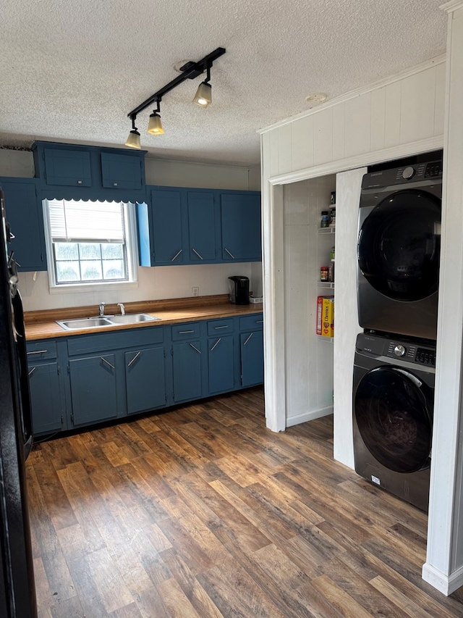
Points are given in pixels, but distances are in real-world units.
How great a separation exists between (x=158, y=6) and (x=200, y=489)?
2.57 meters

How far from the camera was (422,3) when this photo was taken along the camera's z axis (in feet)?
5.23

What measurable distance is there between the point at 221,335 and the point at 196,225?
1155 millimetres

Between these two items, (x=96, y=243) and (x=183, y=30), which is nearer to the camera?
(x=183, y=30)

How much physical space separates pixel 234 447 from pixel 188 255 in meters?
1.96

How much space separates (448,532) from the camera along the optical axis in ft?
5.99

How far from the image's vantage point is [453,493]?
5.90 feet

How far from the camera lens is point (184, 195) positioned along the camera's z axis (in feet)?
13.6

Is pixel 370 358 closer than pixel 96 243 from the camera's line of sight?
Yes

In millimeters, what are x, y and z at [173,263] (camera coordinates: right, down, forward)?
(-584, -457, 4156)

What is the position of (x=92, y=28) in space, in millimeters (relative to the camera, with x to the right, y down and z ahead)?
(-578, -1162, 1721)

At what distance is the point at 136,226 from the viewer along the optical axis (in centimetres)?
425

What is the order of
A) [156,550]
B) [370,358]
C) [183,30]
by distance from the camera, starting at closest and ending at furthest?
1. [183,30]
2. [156,550]
3. [370,358]

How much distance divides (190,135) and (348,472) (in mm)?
2835

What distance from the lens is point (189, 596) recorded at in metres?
1.84

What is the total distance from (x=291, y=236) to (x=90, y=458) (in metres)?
2.32

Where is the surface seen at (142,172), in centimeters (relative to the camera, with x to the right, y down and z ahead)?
(-84, -129, 390)

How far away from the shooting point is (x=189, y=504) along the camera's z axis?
253cm

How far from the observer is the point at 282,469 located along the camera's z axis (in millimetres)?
2891

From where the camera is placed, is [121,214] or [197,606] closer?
[197,606]

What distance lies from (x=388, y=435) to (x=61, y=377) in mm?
2500

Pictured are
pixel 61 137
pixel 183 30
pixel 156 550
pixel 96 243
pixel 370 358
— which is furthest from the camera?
pixel 96 243

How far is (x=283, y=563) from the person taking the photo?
203cm
